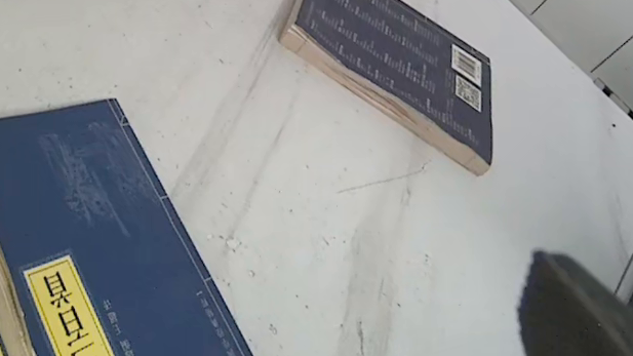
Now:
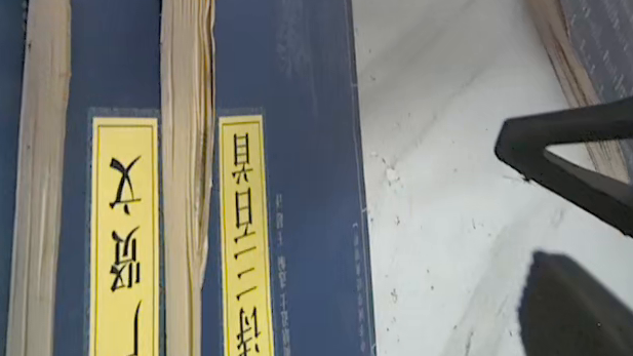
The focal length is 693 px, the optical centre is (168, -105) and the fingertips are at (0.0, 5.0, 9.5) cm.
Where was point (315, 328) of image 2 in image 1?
out of view
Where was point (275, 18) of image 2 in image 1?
[61, 187]
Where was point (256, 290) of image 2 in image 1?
out of view
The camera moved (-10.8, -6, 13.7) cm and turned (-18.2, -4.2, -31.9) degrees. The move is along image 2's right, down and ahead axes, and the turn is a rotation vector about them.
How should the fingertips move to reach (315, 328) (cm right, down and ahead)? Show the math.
Same point in image 1: out of view, so can't triangulate
Depth by eye ≈ 25.0 cm
Right of the camera ≈ 5.2 cm
Down from the camera ≈ 14.6 cm
Offset = (right, down, depth) − fingertips = (5.2, 14.6, 25.0) − (0.0, 5.0, 9.5) = (5.2, 9.6, 15.5) cm
Between the fingers? no
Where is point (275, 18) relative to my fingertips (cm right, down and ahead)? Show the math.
Same point in image 1: (61, 187)
Lens distortion: small
Corrected for the turn = (61, 187) rotated by (18.2, 4.2, 31.9) degrees = (45, -118)
Disparity in x = 45 − 275 = -230 px
Pixels from centre = 45 − 168 = -123 px
Depth = (focal length × move right − pixels from centre × move ahead) / disparity = (693 × (-10.8) − (-123) × 13.7) / (-230) = (-7484.4 − (-1685.1)) / (-230) = -5799.3 / (-230) = 25.2 cm
Right of the camera ≈ 3.9 cm
Down from the camera ≈ 4.2 cm
Offset = (right, down, depth) − fingertips = (3.9, 4.2, 25.2) − (0.0, 5.0, 9.5) = (3.9, -0.8, 15.7) cm
Between the fingers? no
